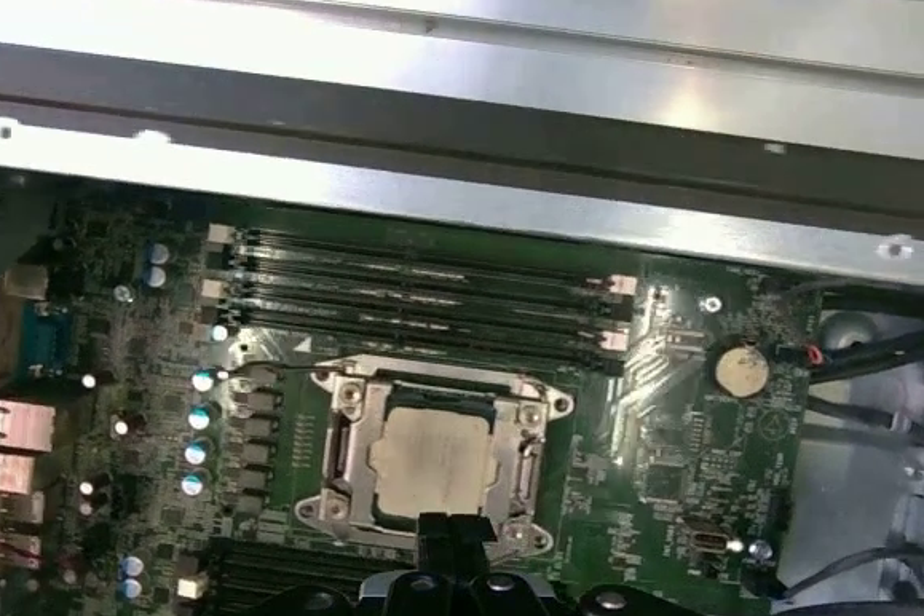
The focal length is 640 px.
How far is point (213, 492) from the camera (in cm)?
25.5
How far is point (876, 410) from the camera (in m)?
0.26
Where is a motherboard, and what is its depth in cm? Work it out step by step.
Position in the image: (288, 382)
Opposite edges: (60, 425), (786, 503)
Size in the image = √((786 − 60)² + (503 − 425)²) = 730 px
Real size ≈ 28.4 cm
Depth = focal length × real size / size in the image = 640 × 28.4 / 730 = 24.9 cm
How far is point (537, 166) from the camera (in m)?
0.10
